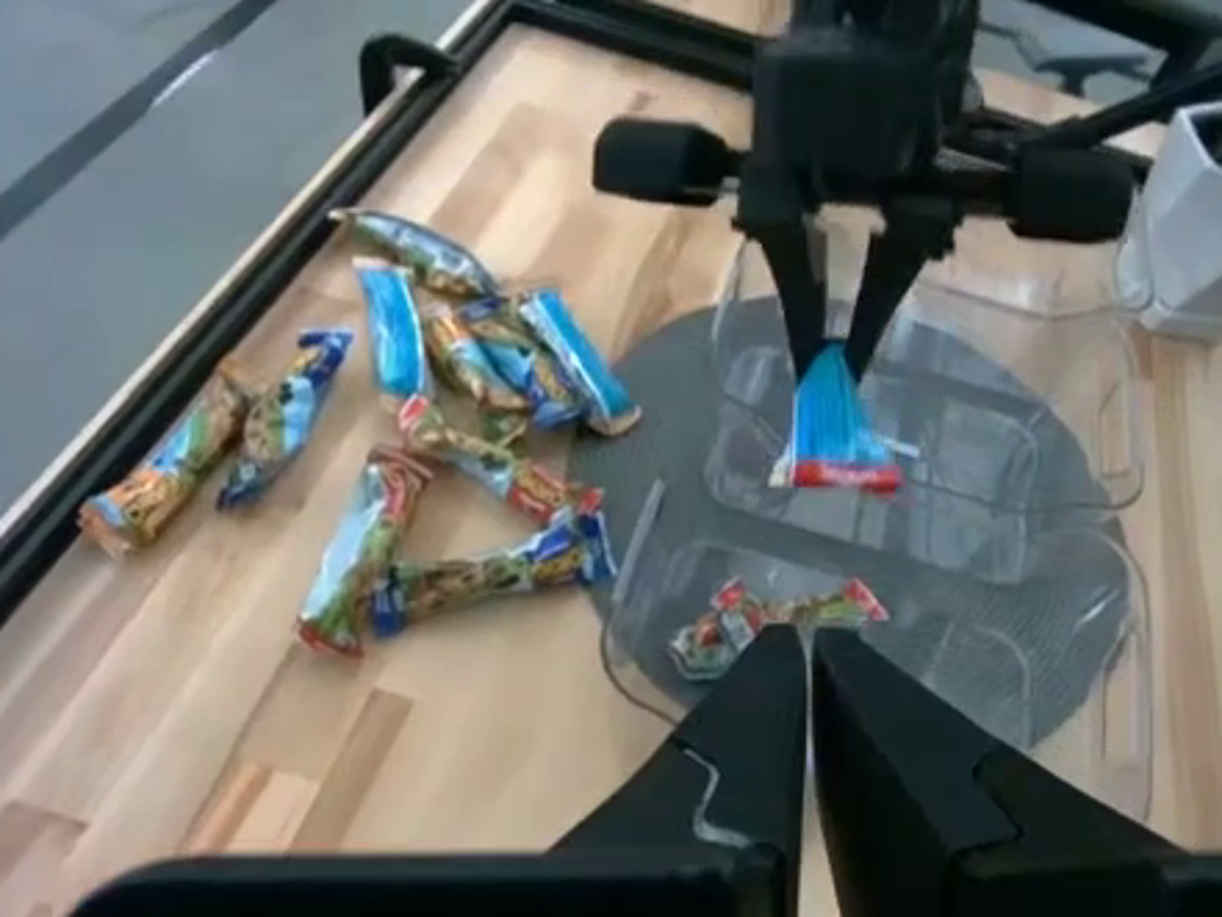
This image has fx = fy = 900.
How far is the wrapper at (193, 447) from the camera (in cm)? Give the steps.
Physical size ≈ 10.5 cm
Endpoints: (98, 543), (249, 392)
Apparent size = sqrt((249 - 98)^2 + (543 - 392)^2) = 214 px
Distance from the camera = focal length * physical size / apparent size = 900 * 10.5 / 214 = 44.2 cm
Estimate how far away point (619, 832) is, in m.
0.060
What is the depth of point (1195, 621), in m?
0.556
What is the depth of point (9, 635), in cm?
41.7
